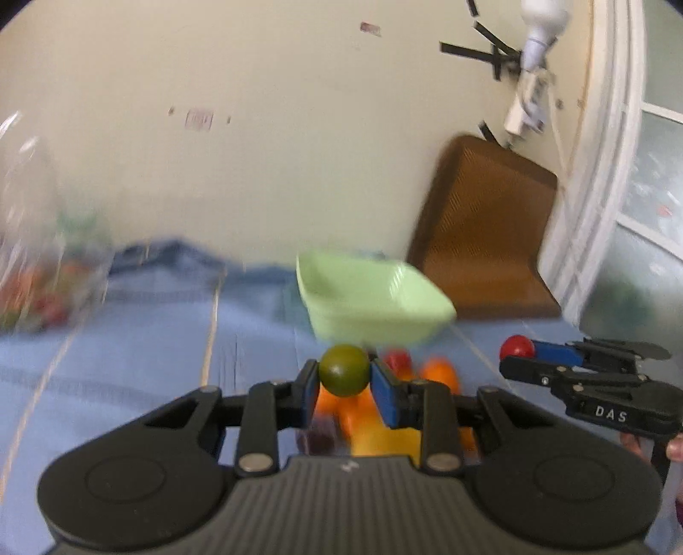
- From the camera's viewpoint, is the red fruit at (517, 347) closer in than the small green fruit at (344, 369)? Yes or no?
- no
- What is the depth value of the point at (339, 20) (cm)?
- around 31.2 centimetres
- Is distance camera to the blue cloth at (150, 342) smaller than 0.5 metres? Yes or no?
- yes
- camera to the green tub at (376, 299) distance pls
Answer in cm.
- around 46.9 centimetres
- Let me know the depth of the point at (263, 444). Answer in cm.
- around 6.7 centimetres
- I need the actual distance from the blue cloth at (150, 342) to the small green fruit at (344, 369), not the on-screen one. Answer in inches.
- around 9.2 inches
